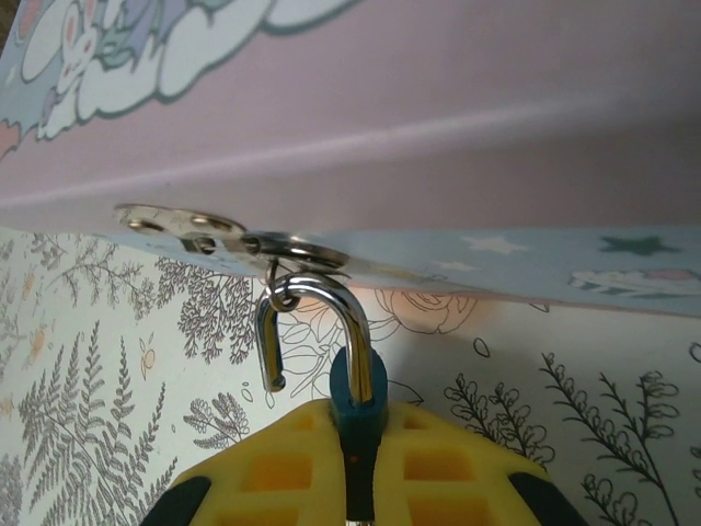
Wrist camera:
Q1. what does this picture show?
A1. a yellow gripper holds an open padlock by the metal latch of a pastel box lying on a surface with a plant pattern.

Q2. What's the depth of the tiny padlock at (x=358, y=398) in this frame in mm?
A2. 78

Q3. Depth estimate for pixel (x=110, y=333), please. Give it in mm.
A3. 195

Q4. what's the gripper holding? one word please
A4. padlock

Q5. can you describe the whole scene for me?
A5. a pink and light blue box with cartoon bunny and cloud art fills the top of the view, with a shiny metal clasp on its edge. below it, yellow gripper fingers hold a small padlock with its silver shackle open near the clasp. the surface underneath is whitish with line drawings of leaves and flowers.

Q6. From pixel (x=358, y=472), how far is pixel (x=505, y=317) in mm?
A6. 43

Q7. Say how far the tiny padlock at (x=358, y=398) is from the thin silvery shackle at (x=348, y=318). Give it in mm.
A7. 15

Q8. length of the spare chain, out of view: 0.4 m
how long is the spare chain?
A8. 0.4 m

